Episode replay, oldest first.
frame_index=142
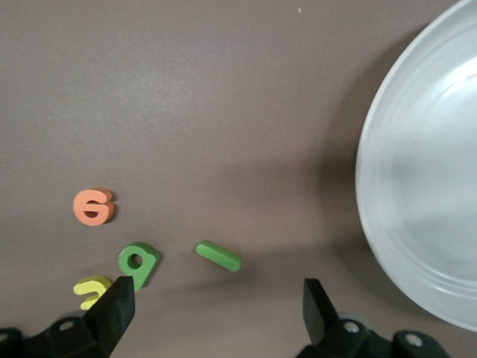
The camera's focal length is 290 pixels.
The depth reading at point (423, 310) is 198 mm.
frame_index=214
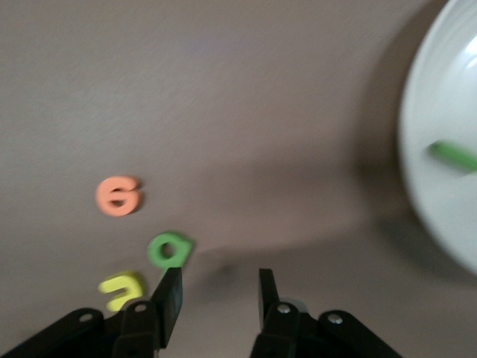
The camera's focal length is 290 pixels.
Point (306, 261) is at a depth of 194 mm.
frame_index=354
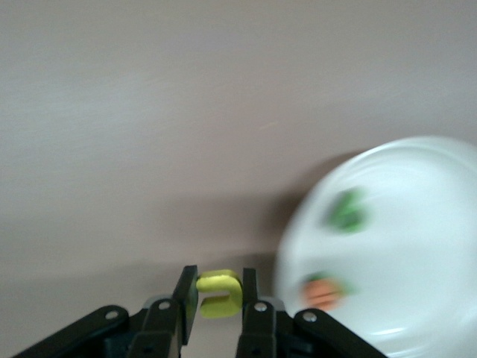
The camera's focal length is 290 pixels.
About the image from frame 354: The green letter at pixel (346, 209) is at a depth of 224 mm.
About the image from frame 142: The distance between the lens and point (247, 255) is 201 mm.
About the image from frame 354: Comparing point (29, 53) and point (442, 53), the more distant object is point (442, 53).
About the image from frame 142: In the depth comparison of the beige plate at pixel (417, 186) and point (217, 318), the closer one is the beige plate at pixel (417, 186).
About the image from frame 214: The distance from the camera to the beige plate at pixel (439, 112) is 172 mm.
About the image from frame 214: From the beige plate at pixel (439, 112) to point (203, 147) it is 145 mm.
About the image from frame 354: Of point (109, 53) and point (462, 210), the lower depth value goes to point (109, 53).
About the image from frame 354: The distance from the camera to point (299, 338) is 104 mm.
